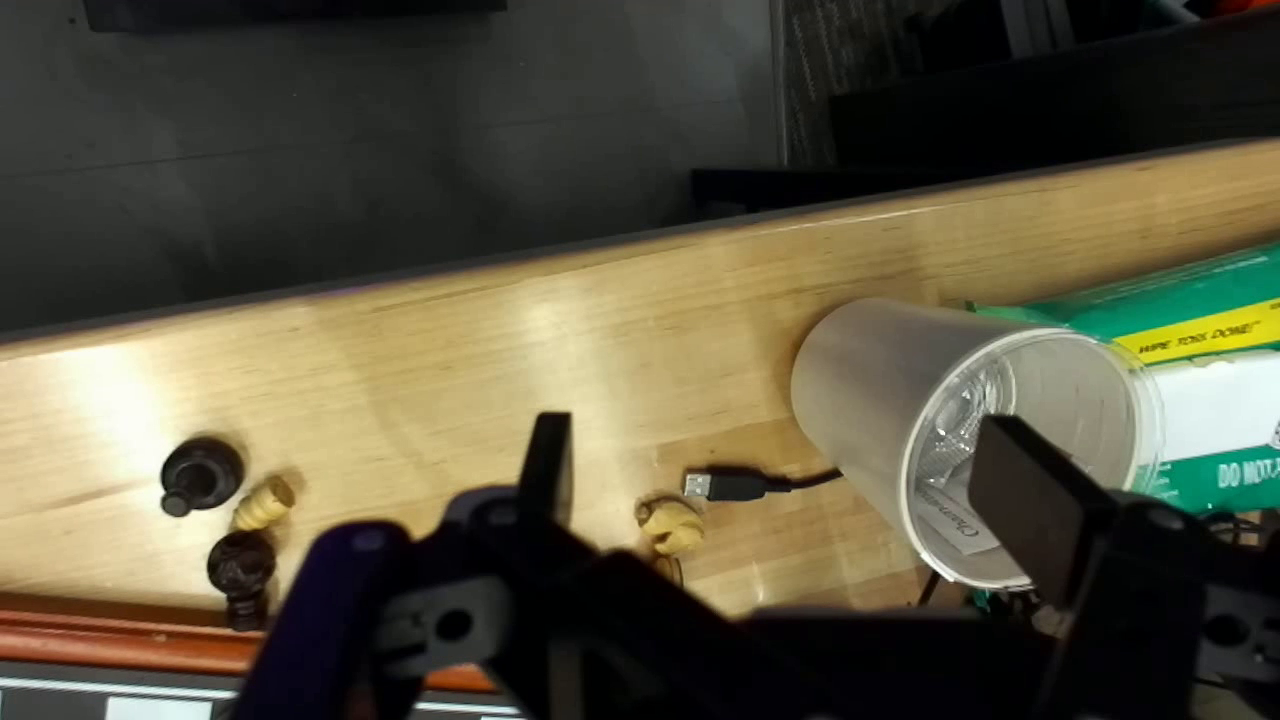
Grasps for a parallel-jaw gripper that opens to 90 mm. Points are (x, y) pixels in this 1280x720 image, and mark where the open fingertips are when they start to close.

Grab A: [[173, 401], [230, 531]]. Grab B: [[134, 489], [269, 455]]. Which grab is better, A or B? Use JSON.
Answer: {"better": "B", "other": "blocked"}

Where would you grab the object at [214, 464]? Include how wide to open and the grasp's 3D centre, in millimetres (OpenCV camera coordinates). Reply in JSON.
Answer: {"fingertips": [[135, 531], [268, 419]], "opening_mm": 72, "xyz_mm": [-186, 49, 310]}

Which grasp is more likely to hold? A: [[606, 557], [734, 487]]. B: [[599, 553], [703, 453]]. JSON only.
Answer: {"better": "A", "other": "slips"}

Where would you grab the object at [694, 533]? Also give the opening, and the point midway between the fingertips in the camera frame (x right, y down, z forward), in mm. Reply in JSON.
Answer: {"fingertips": [[645, 491], [694, 552]], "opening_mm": 44, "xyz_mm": [15, 81, 366]}

